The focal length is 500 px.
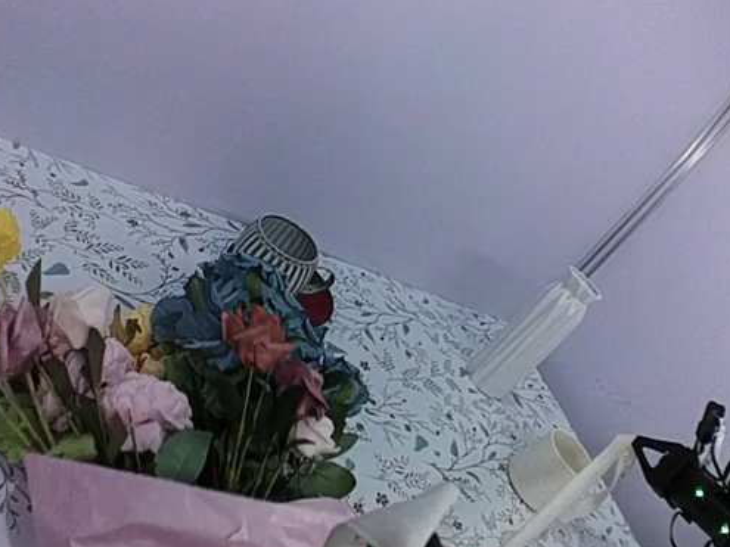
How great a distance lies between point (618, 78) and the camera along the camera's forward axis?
73.0 centimetres

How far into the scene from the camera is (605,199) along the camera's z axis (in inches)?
35.93

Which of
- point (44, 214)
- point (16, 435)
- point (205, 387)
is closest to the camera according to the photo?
point (16, 435)

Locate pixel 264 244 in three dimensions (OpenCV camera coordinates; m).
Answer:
(-0.114, -0.034, 0.565)

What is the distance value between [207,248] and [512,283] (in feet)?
2.073

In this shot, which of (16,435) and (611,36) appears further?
(611,36)

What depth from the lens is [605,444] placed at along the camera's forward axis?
2.877 ft

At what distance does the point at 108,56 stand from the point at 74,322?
381 mm

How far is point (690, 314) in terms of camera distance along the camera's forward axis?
2.664 feet

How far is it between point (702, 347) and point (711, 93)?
1.663 feet

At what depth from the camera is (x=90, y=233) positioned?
514 mm

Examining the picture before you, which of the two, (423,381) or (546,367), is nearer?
(423,381)

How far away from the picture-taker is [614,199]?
36.25 inches

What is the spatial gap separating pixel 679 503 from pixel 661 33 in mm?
731

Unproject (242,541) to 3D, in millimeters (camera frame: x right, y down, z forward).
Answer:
(-68, 142, 237)

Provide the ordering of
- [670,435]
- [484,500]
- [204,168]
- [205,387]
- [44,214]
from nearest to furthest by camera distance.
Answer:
[205,387]
[44,214]
[484,500]
[204,168]
[670,435]

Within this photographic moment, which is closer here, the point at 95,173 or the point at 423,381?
the point at 95,173

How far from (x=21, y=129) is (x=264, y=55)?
1.076 feet

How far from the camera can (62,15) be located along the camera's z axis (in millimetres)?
458

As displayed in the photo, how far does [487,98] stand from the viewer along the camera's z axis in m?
0.701

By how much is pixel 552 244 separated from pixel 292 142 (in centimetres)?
56.5

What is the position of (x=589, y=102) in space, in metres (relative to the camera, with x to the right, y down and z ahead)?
(0.369, -0.290, 0.750)

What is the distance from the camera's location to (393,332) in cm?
75.3
